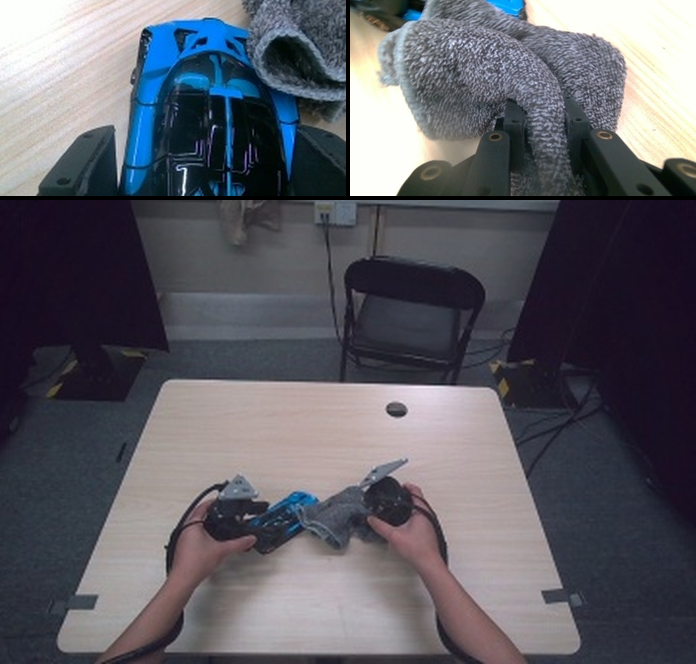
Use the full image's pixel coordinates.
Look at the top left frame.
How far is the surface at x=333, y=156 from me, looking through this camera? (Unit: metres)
0.073
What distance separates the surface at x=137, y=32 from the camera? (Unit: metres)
0.173
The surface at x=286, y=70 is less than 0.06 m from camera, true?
no
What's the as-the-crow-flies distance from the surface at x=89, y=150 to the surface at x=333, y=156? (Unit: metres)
0.058
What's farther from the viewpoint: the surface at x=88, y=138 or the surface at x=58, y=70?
surface at x=58, y=70
